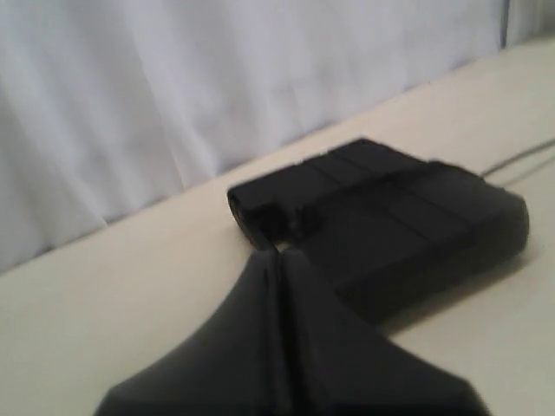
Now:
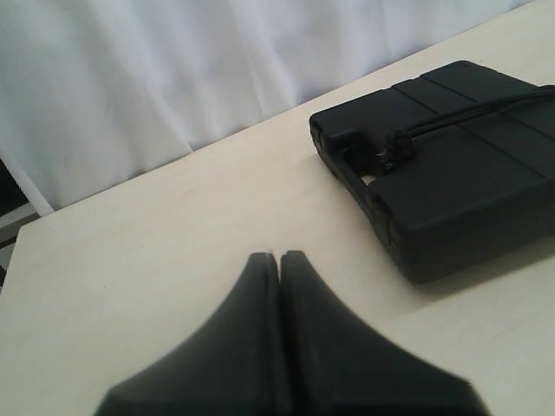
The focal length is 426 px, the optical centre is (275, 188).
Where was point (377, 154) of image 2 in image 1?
[289, 225]
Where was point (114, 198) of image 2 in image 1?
[17, 281]
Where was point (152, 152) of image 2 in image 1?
[62, 228]
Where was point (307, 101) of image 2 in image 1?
[225, 173]
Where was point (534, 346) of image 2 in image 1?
hidden
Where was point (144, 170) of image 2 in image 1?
[53, 246]
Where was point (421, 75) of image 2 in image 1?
[329, 151]
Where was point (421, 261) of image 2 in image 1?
hidden
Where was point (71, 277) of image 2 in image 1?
out of view
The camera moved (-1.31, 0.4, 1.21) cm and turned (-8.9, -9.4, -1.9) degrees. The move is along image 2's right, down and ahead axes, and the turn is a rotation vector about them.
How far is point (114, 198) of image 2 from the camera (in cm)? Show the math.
In image 1: (17, 281)
Lens distortion: small
Without the rotation = (17, 281) rotated by (8.9, 9.4, 1.9) degrees = (107, 202)
Shift in x = 107 − 114 = -7 px, too small to triangulate
Estimated depth ≈ 61.9 cm
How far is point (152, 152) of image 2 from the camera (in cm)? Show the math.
In image 1: (62, 228)
Lens distortion: small
Without the rotation = (62, 228) rotated by (8.9, 9.4, 1.9) degrees = (144, 156)
Shift in x = 144 − 152 = -8 px, too small to triangulate
Estimated depth ≈ 64.3 cm
